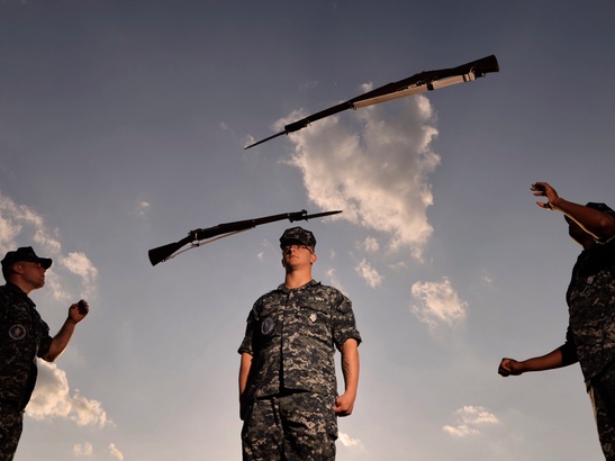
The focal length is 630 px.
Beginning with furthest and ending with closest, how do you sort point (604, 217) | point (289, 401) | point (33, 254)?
point (33, 254) > point (289, 401) > point (604, 217)

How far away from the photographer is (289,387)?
17.1 feet

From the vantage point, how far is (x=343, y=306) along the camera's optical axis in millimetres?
5902

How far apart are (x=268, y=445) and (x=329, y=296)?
4.90ft

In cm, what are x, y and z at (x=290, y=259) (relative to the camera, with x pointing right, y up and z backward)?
(-16, -28, -605)

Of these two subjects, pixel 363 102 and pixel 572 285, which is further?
pixel 363 102

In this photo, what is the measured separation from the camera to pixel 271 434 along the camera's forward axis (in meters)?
5.16

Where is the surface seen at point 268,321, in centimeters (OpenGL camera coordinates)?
(-37, -84, -585)

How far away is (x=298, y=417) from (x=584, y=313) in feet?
7.69

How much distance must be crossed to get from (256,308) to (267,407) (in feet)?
3.63

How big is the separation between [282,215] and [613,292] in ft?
15.5

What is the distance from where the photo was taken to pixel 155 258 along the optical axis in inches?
342

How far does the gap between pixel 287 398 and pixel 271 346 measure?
0.54 metres

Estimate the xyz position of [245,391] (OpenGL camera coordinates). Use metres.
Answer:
(-0.56, -1.46, -5.65)

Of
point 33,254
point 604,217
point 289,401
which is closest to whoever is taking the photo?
point 604,217

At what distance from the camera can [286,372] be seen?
528 centimetres

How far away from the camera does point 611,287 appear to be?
4377mm

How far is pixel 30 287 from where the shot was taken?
248 inches

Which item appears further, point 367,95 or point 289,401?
point 367,95

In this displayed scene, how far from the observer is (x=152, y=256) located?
870 centimetres

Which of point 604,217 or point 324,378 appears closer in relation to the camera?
point 604,217

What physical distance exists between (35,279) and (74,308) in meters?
0.48

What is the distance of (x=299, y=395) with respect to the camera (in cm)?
522
